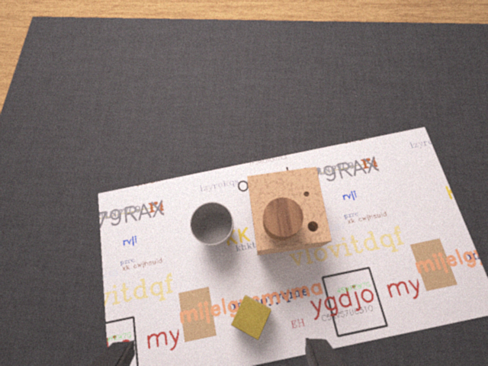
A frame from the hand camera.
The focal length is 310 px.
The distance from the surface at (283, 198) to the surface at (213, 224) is 141 millimetres.
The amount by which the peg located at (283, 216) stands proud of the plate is 40 millimetres.
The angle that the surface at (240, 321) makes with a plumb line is 90°.
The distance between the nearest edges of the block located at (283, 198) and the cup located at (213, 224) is 26 millimetres.
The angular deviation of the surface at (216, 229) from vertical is 90°.
